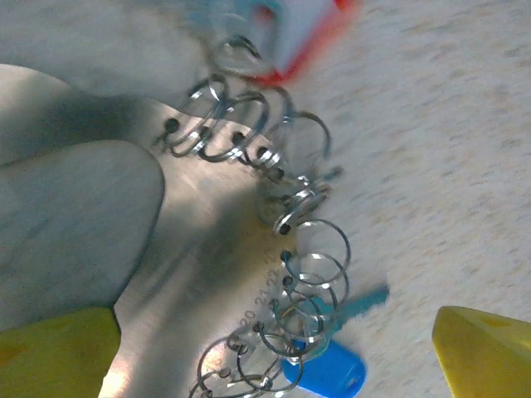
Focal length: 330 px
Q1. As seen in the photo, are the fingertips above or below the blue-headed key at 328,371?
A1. The fingertips appear above the blue-headed key at 328,371 in the photo.

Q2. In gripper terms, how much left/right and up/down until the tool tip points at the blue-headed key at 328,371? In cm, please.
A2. Slide 2.4 centimeters to the right and 5.2 centimeters down.

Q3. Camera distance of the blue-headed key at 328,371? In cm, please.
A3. Close to 13.6 centimeters.

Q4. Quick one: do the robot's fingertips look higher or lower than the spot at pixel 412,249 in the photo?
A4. In the photo, the robot's fingertips appear lower than the spot at pixel 412,249.

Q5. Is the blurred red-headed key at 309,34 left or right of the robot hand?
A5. I'd say right.

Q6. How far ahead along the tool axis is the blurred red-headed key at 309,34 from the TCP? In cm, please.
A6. Still 4.6 centimeters.

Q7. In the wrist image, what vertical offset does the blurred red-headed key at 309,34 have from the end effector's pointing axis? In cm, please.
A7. 7.5 centimeters up in the wrist view.

